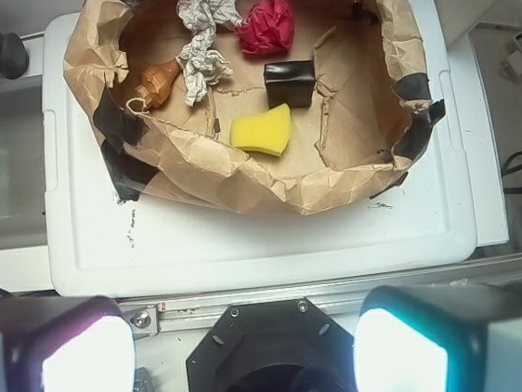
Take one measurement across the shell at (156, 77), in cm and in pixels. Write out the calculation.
Actual span ~ 3.3 cm
Edge pixels: (149, 66), (167, 96)
Apparent span = sqrt((167 - 149)**2 + (96 - 66)**2) = 35 px
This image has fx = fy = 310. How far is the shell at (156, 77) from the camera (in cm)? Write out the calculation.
Depth = focal length * actual span / apparent span = 310 * 3.3 / 35 = 29.2 cm
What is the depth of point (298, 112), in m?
0.295
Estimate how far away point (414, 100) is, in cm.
18.9
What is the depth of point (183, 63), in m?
0.285
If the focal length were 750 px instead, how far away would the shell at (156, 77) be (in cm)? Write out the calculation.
Depth = focal length * actual span / apparent span = 750 * 3.3 / 35 = 70.7 cm
